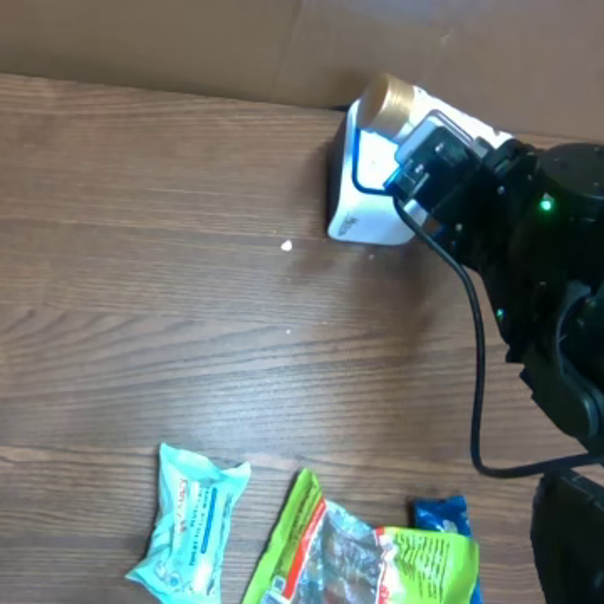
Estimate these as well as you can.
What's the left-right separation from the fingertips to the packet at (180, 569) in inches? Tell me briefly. Looks like 1.8 inches left.
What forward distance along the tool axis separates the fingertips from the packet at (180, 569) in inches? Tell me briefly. The packet at (180, 569): 8.5 inches.
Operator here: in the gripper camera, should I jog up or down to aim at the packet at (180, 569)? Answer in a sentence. Move down in the image.
